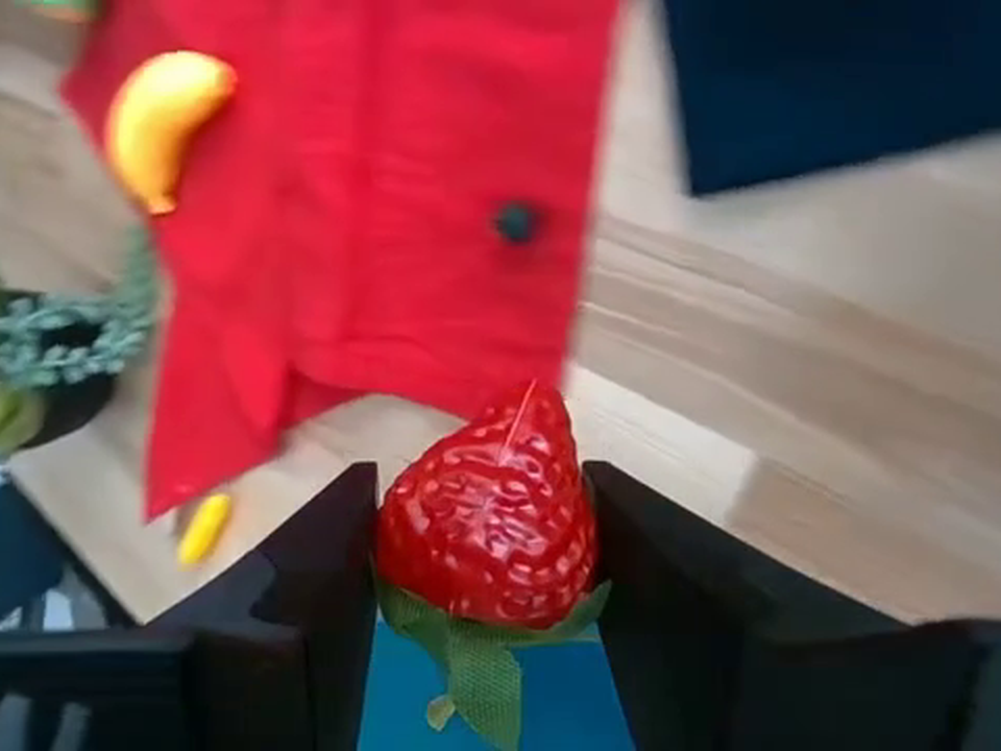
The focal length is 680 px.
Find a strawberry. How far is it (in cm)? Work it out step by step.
Position in the image: (486, 520)
Endpoints: (458, 433), (506, 623)
Apparent span = √((506 − 458)² + (623 − 433)²) = 196 px
Real span ≈ 2.5 cm
Depth = focal length × real span / apparent span = 680 × 2.5 / 196 = 8.7 cm
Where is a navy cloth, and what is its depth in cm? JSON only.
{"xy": [835, 82], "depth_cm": 18.2}
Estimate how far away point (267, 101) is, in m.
0.305
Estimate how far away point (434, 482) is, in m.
0.089
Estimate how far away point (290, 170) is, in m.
0.289
